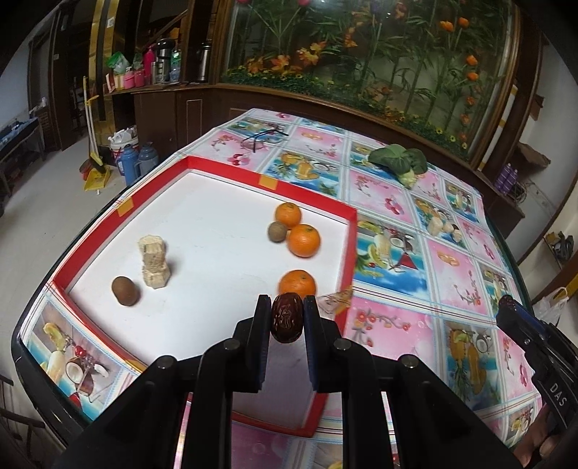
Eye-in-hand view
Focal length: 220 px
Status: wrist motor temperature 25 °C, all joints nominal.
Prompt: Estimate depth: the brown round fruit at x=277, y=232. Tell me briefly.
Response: 22.7 centimetres or so.

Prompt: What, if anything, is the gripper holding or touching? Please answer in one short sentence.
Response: The gripper is holding a small, dark reddish-brown, wrinkled oval object.

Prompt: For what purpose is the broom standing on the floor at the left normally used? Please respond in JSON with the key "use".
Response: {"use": "sweeping floors"}

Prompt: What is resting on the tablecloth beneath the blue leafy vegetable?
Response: The leafy vegetable is green, not blue.

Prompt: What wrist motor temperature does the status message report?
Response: 25 °C

